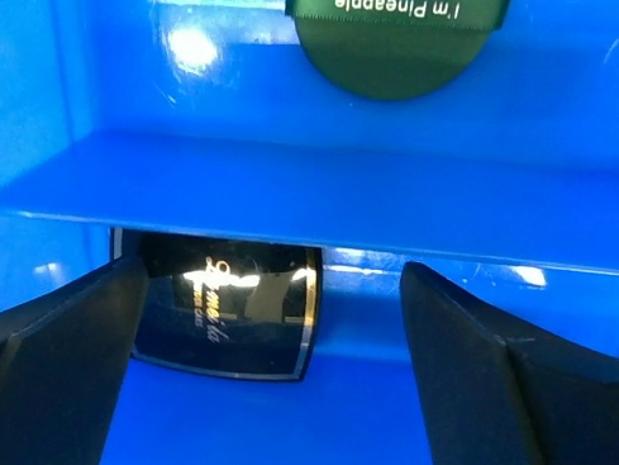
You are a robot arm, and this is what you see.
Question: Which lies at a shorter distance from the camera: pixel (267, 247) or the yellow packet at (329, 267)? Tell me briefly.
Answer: This image doesn't seem to have a yellow packet in it.

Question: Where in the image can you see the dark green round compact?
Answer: (398, 0)

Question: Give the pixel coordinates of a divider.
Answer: (328, 190)

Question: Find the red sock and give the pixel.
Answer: I can't tell, because I don't see any red sock.

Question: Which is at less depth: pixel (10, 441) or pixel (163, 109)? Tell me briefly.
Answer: It looks like pixel (10, 441) is nearer.

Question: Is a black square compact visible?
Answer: Yep.

